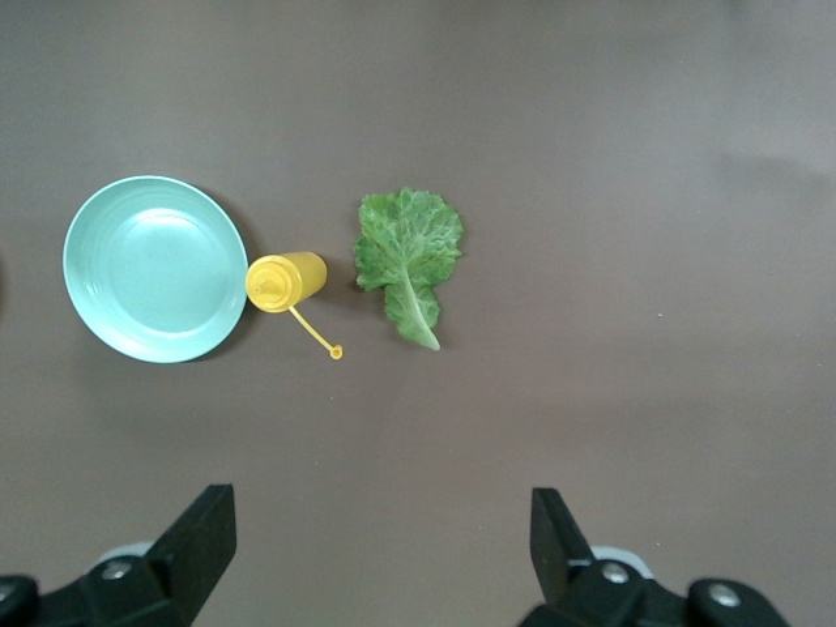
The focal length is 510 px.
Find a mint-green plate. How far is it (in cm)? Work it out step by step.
Location: (154, 255)
Endpoints: (155, 176), (155, 361)
Size in pixels = 361 − 176 = 185 px
Actual size ≈ 19.6 cm
Distance from the camera = focal length × actual size ÷ size in pixels = 510 × 19.6 ÷ 185 = 54.0 cm
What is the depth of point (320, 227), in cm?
54.8
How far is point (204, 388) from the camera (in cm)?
57.9
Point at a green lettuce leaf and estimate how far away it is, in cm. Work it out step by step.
Location: (408, 251)
Endpoints: (395, 323), (416, 190)
Size in pixels = √((416 − 395)² + (323 − 190)²) = 135 px
Actual size ≈ 14.2 cm
Distance from the camera = focal length × actual size ÷ size in pixels = 510 × 14.2 ÷ 135 = 53.6 cm
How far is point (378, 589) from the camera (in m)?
0.618
